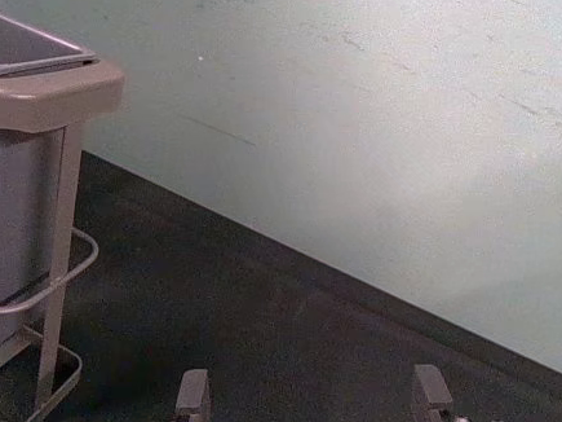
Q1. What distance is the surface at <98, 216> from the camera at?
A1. 388 millimetres

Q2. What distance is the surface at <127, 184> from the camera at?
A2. 439 millimetres

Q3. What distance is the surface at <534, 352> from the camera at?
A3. 732 millimetres

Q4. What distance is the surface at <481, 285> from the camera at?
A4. 718 millimetres

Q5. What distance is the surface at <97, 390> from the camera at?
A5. 256 millimetres

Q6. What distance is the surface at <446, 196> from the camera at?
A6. 683 millimetres

